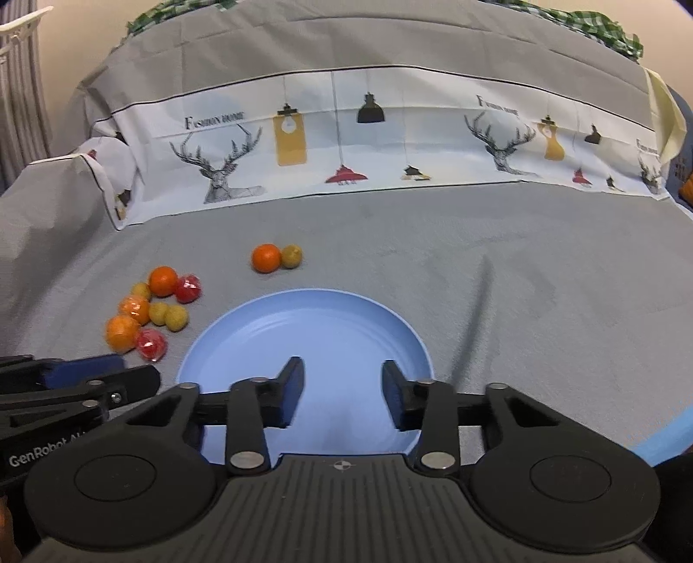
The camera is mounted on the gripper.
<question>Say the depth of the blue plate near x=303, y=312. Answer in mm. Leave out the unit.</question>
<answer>309</answer>
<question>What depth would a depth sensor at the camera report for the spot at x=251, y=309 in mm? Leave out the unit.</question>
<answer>298</answer>
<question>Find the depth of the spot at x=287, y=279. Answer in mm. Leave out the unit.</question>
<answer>373</answer>
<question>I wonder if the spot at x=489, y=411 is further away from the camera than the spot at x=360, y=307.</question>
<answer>no</answer>
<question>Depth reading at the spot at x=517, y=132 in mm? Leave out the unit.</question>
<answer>600</answer>
